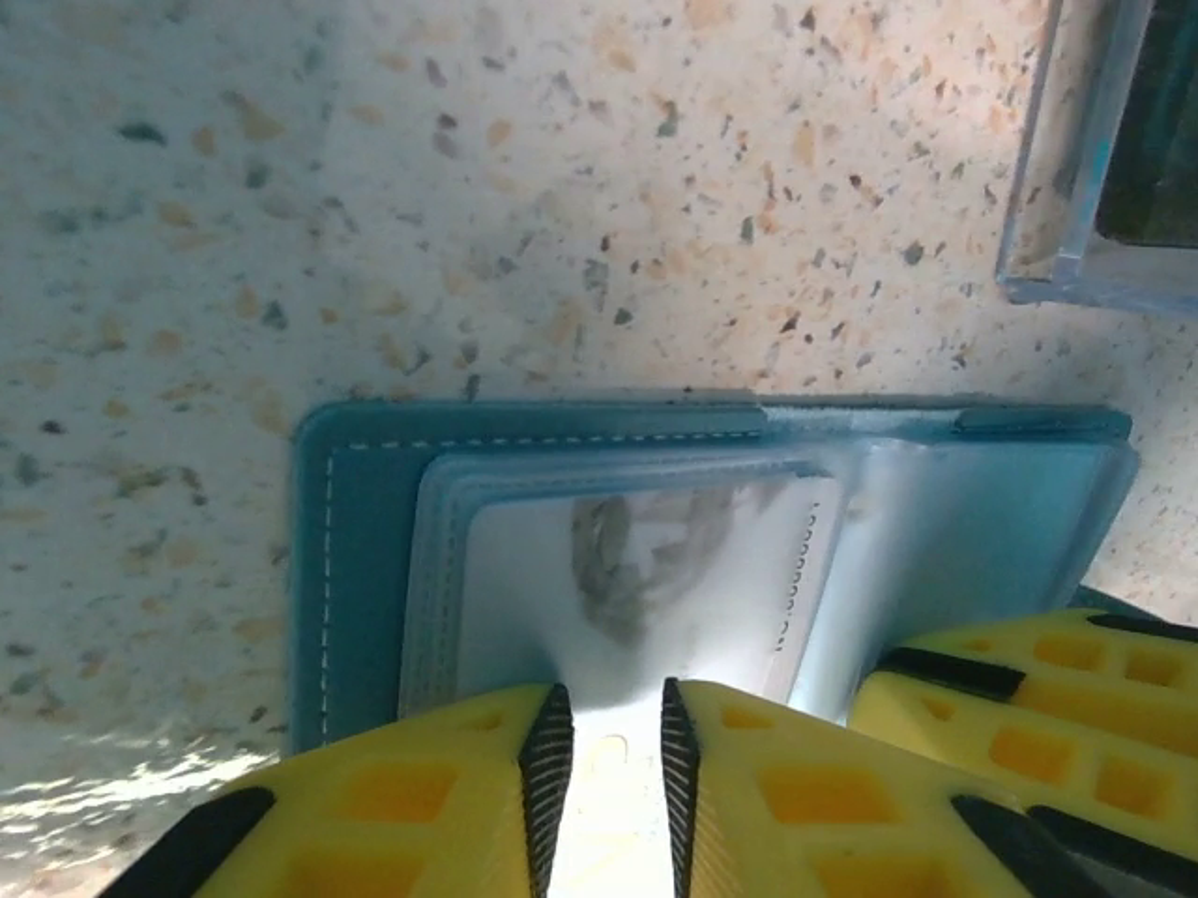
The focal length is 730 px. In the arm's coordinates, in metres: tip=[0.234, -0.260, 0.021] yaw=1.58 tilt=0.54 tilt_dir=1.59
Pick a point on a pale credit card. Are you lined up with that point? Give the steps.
Pale credit card: pixel (639, 562)
Where the gripper would land: (594, 696)
Gap right in the picture: about 0.006 m
Gap up in the picture: about 0.019 m
Picture right, in the arm's axes = (cos(yaw), sin(yaw)) = (cos(1.58), sin(1.58)) = (-0.009, 1.000)
Picture up, in the arm's axes = (-sin(yaw), cos(yaw)) = (-1.000, -0.009)
Move = gap right * picture right + gap up * picture up = 0.006 * (-0.009, 1.000) + 0.019 * (-1.000, -0.009) = (-0.019, 0.006) m
Target = tip + move = (0.234, -0.260) + (-0.019, 0.006) = (0.215, -0.254) m
Length of the move = sqrt((-0.019)^2 + 0.006^2) = 0.01992 m
Lined up (within 0.02 m)? 0.01992 < 0.02, so yes
